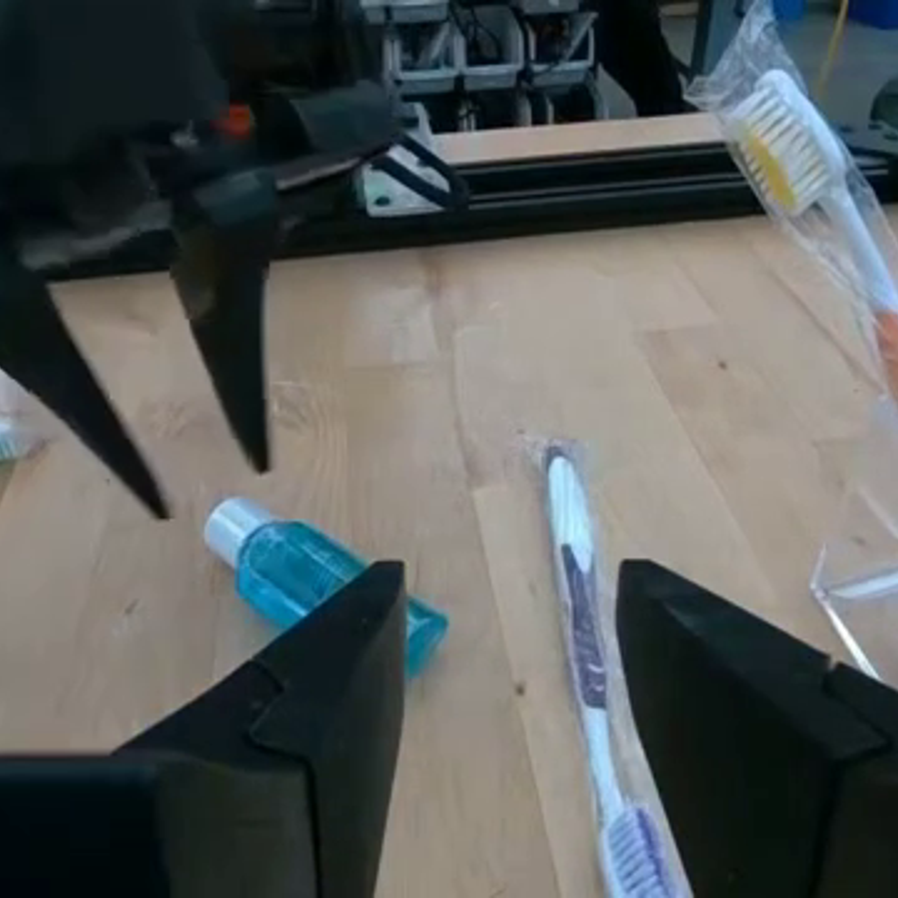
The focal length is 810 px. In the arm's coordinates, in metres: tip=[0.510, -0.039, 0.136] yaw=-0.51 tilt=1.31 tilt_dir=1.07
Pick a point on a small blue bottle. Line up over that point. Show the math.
Small blue bottle: at (293, 564)
Where the gripper would land: below the picture
Error right in the picture ≈ -0.062 m
Error up in the picture ≈ 0.113 m
Picture right, in the arm's axes = (cos(yaw), sin(yaw)) = (cos(-0.51), sin(-0.51)) = (0.873, -0.488)
Picture up, in the arm's axes = (-sin(yaw), cos(yaw)) = (0.488, 0.873)
Move = error right × picture right + error up × picture up = -0.062 × (0.873, -0.488) + 0.113 × (0.488, 0.873) = (0.001, 0.129) m
New position = tip + move = (0.510, -0.039) + (0.001, 0.129) = (0.511, 0.090) m
Distance to move = √(0.001² + 0.129²) = 0.129 m
Already lined up (within 0.02 m)? 0.129 ≥ 0.02, so no
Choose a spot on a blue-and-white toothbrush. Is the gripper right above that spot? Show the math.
Blue-and-white toothbrush: at (637, 849)
Where the gripper would land: below the picture
Error right in the picture ≈ 0.032 m
Error up in the picture ≈ 0.023 m
Picture right, in the arm's axes = (cos(yaw), sin(yaw)) = (cos(-0.51), sin(-0.51)) = (0.873, -0.488)
Picture up, in the arm's axes = (-sin(yaw), cos(yaw)) = (0.488, 0.873)
Move = error right × picture right + error up × picture up = 0.032 × (0.873, -0.488) + 0.023 × (0.488, 0.873) = (0.039, 0.004) m
New position = tip + move = (0.510, -0.039) + (0.039, 0.004) = (0.549, -0.035) m
Distance to move = √(0.039² + 0.004²) = 0.039 m
Lined up (within 0.02 m)? 0.039 ≥ 0.02, so no
